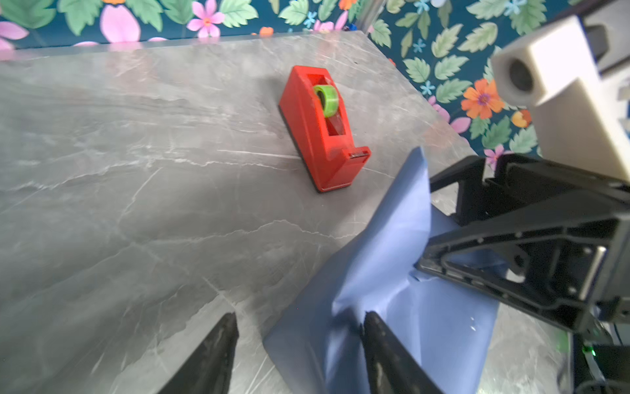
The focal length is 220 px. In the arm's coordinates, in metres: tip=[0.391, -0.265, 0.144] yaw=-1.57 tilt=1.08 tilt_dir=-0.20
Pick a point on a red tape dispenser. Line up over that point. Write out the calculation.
Red tape dispenser: at (311, 103)
Spot straight below the gripper: (249, 341)
Error right in the image ≈ 0.036 m
Error up in the image ≈ 0.236 m
Image right, in the arm's axes = (cos(yaw), sin(yaw)) = (cos(-1.57), sin(-1.57)) = (0.001, -1.000)
Image up, in the arm's axes = (-sin(yaw), cos(yaw)) = (1.000, 0.001)
Move = error right · image right + error up · image up = 0.036 · (0.001, -1.000) + 0.236 · (1.000, 0.001) = (0.236, -0.036) m
Goal = tip + move = (0.391, -0.265) + (0.236, -0.036) = (0.627, -0.301) m
Distance to move = √(0.236² + (-0.036)²) = 0.239 m
Lined up before the move (within 0.02 m)? 0.239 ≥ 0.02, so no
